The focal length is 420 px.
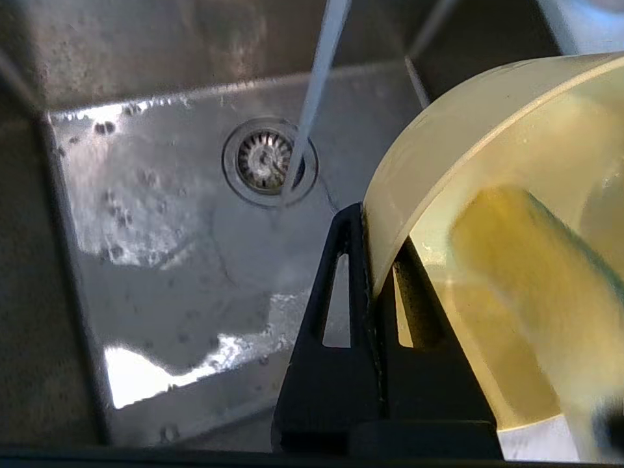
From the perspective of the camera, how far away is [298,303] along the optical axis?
45.9cm

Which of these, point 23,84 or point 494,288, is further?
point 23,84

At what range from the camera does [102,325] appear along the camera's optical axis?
415 millimetres

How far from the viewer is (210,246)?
1.494ft

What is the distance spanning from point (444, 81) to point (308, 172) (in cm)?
20.4

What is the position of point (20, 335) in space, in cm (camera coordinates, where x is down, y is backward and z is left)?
(7.0, -29.1, 20.0)

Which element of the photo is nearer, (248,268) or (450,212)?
(450,212)

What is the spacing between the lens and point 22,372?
28.2cm

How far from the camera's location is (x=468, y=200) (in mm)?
168

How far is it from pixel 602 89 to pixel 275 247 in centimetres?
36.9

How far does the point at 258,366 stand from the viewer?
0.439 meters

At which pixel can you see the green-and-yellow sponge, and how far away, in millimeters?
(561, 305), 141 millimeters

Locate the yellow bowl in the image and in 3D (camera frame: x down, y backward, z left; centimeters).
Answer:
(561, 168), at (-2.5, -15.7, -9.5)

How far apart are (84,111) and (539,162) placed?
46.8 cm

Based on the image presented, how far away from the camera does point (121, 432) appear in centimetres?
39.7

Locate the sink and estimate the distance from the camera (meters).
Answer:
(164, 214), 0.456 meters

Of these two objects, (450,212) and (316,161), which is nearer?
(450,212)

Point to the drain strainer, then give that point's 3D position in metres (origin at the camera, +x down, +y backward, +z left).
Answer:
(269, 158), at (-0.088, -0.498, 0.049)

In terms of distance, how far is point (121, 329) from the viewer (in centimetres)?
41.6

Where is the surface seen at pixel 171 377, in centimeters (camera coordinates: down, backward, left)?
(14.1, -41.7, 13.8)

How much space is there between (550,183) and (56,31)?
1.333 ft
